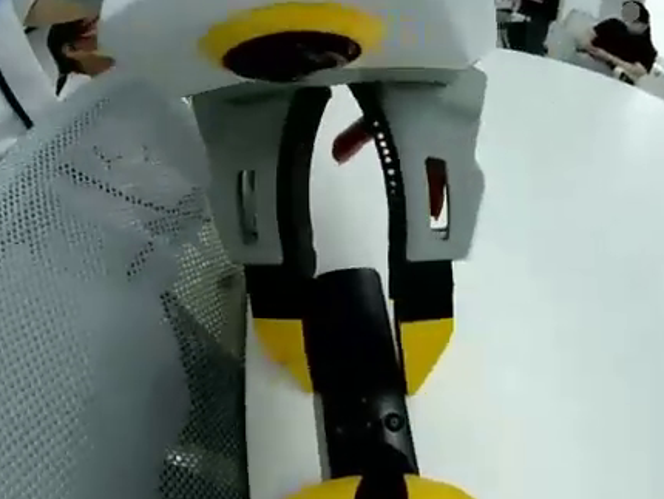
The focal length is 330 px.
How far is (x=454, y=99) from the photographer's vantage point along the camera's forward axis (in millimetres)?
85

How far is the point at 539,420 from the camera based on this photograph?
122 millimetres

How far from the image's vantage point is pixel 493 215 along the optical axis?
0.22 metres

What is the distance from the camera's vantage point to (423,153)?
97 millimetres

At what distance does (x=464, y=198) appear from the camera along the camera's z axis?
100 millimetres

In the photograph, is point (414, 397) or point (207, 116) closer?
point (207, 116)

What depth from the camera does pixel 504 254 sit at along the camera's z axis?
0.19 meters

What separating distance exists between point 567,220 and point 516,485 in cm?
19.9

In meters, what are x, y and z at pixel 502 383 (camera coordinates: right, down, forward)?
(0.087, 0.067, 0.140)

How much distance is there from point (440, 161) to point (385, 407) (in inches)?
4.17

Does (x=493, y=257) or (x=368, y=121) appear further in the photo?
(x=493, y=257)

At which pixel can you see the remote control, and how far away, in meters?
(360, 371), 0.145 meters

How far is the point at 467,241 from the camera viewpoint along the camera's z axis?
0.11 m

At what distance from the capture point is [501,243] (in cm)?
20.0

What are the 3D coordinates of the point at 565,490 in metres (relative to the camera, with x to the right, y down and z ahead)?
(0.113, 0.113, 0.094)

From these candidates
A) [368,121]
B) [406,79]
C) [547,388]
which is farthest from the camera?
[547,388]

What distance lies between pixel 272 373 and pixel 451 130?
0.14 meters

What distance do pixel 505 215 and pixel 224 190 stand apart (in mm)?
194
